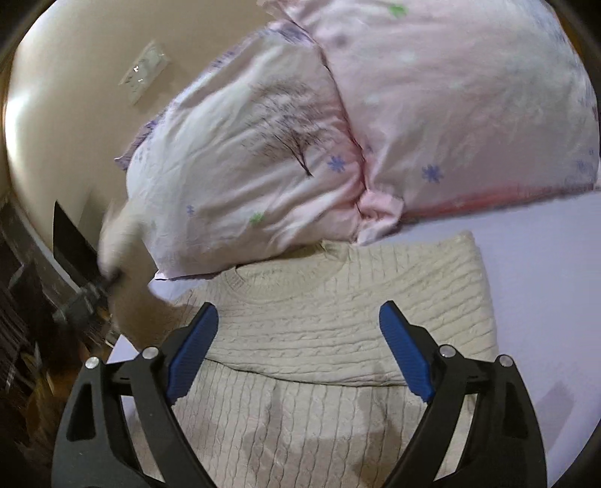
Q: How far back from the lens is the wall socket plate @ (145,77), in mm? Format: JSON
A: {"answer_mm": 385}
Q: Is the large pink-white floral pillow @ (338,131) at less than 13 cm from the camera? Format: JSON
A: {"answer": false}
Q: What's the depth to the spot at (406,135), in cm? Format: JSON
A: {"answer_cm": 22.2}
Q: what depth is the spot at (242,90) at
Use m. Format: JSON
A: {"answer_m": 0.241}
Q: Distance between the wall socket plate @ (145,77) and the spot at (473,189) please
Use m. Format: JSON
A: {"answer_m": 0.757}
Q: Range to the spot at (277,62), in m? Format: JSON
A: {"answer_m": 0.223}
